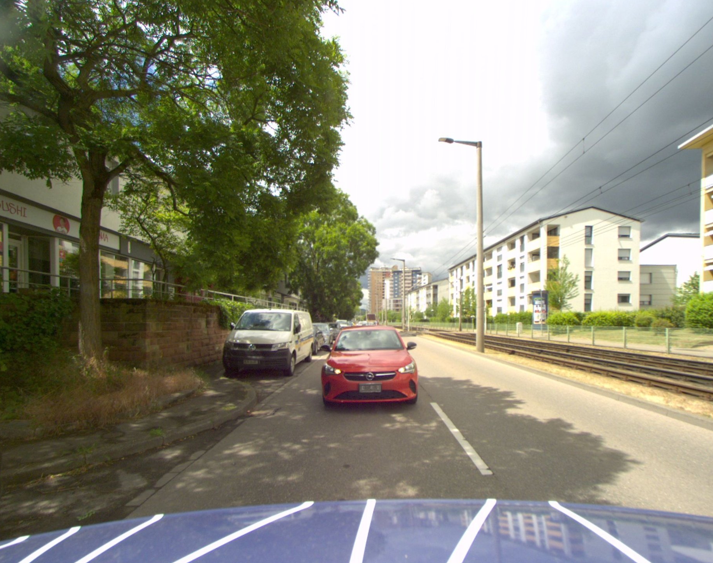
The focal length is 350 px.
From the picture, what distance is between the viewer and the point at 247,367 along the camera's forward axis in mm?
9136

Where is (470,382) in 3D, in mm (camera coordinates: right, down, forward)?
(2928, 2614, 8759)

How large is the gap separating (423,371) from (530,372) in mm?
3114

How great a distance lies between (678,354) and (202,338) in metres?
18.3

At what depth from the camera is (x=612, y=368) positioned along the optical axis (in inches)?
450

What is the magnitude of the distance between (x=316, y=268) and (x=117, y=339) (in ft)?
98.2

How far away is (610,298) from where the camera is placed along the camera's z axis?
41481mm

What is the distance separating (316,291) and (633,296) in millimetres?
37948

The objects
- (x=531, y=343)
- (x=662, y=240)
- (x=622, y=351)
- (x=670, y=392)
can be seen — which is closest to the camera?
(x=670, y=392)

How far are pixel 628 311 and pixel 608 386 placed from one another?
32241 millimetres

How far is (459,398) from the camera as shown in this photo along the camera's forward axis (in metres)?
7.11

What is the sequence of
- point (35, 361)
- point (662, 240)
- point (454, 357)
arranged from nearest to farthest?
point (35, 361)
point (454, 357)
point (662, 240)

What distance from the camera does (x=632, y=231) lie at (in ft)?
139

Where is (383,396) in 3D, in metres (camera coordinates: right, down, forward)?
(0.45, 1.87, 5.56)

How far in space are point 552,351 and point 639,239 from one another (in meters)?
35.1

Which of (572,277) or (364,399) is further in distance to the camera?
(572,277)

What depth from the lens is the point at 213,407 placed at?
248 inches

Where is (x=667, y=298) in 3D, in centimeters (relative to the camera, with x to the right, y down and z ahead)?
(3894, 224, 4263)

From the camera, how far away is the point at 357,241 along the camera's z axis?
1254 inches

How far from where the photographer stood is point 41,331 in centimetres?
636

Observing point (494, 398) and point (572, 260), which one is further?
point (572, 260)

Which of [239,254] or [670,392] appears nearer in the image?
[239,254]

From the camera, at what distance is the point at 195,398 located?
659cm
